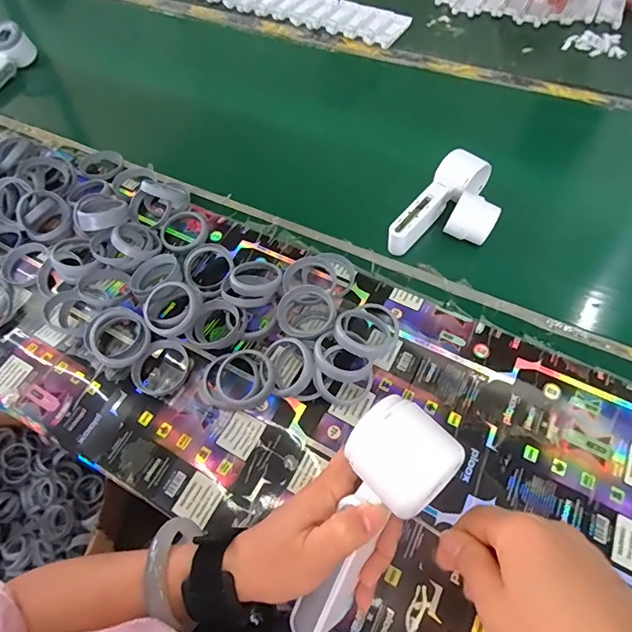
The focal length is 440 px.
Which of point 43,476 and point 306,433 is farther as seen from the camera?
point 43,476

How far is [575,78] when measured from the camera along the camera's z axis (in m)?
0.692

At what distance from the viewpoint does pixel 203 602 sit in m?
0.280

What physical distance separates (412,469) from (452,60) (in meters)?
0.731

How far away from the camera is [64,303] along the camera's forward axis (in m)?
0.499

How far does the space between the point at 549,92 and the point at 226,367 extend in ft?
2.162

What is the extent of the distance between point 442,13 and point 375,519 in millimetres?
901

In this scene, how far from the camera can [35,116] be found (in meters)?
0.937

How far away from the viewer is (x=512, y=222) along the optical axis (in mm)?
1430

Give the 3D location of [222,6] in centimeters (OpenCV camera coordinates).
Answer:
(-18.3, -60.8, 84.7)

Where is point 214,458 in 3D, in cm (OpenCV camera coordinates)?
(-9.6, 13.4, 41.7)

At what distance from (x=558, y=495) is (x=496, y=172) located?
1196 mm

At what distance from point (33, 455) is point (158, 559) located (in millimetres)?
910

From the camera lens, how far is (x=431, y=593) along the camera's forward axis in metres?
0.357

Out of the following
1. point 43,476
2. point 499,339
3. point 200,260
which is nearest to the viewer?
point 499,339

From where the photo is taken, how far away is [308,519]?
27.4 centimetres

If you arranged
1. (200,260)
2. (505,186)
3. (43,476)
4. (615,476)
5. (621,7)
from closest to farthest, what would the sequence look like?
(615,476) < (200,260) < (621,7) < (43,476) < (505,186)

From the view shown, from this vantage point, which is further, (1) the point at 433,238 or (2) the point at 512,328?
(1) the point at 433,238

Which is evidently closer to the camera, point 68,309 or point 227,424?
point 227,424

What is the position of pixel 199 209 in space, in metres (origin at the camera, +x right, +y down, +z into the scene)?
(-0.153, -0.140, 0.570)

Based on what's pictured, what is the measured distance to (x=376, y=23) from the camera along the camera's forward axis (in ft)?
2.615

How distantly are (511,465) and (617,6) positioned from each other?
2.732 feet

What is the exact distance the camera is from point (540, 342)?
0.466 metres
